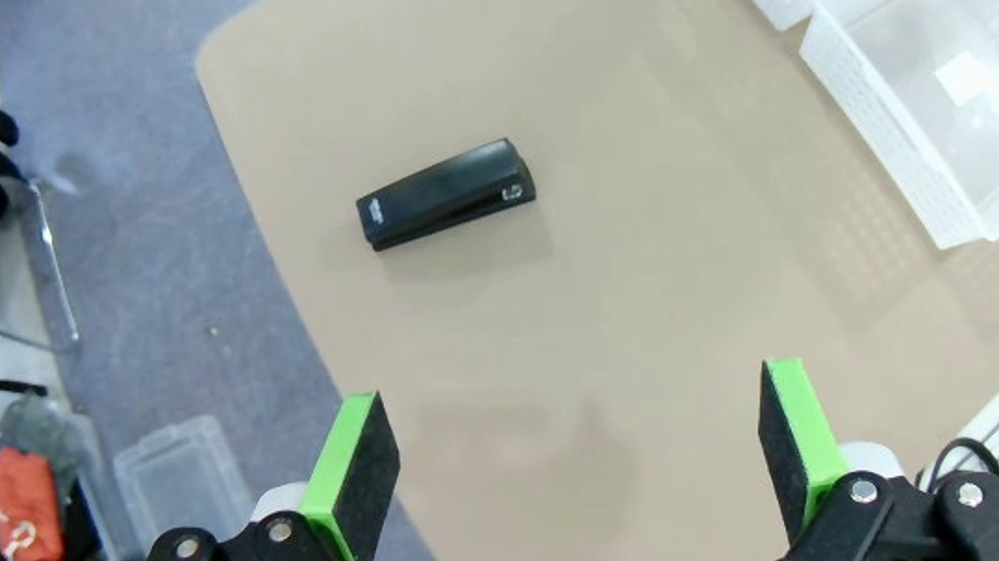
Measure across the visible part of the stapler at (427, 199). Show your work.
True size ≈ 11.5 cm
Edges: (362, 221), (527, 166)
Apparent size = sqrt((527 - 362)^2 + (221 - 166)^2) = 174 px
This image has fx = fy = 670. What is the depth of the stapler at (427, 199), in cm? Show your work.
Distance from the camera = focal length * true size / apparent size = 670 * 11.5 / 174 = 44.3 cm
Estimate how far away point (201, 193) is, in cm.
147.7
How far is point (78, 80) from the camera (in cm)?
160.5
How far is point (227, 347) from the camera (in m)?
1.361
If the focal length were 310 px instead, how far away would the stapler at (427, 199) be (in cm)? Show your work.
Distance from the camera = focal length * true size / apparent size = 310 * 11.5 / 174 = 20.5 cm
